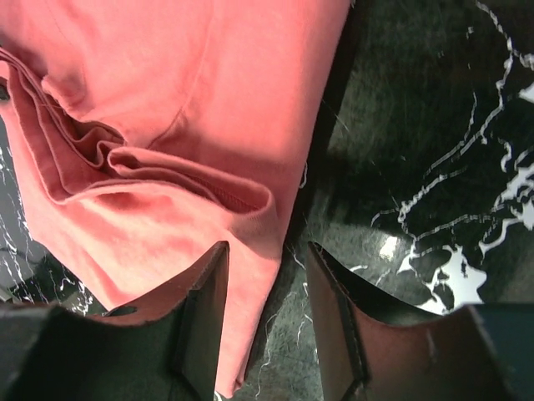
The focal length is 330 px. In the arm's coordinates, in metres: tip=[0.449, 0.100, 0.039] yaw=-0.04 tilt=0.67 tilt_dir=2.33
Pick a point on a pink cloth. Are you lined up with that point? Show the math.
Pink cloth: at (158, 117)
Where the gripper would land if lowered vertically: (269, 244)
Error right in the image ≈ -0.068 m
Error up in the image ≈ 0.051 m
Image right, in the arm's axes = (cos(yaw), sin(yaw)) = (cos(-0.04), sin(-0.04)) = (0.999, -0.040)
Image up, in the arm's axes = (-sin(yaw), cos(yaw)) = (0.040, 0.999)
Move = error right × image right + error up × image up = -0.068 × (0.999, -0.040) + 0.051 × (0.040, 0.999) = (-0.066, 0.054) m
New position = tip + move = (0.449, 0.100) + (-0.066, 0.054) = (0.383, 0.154) m
Distance to move = √((-0.066)² + 0.054²) = 0.085 m
Lined up (within 0.02 m)? 0.085 ≥ 0.02, so no
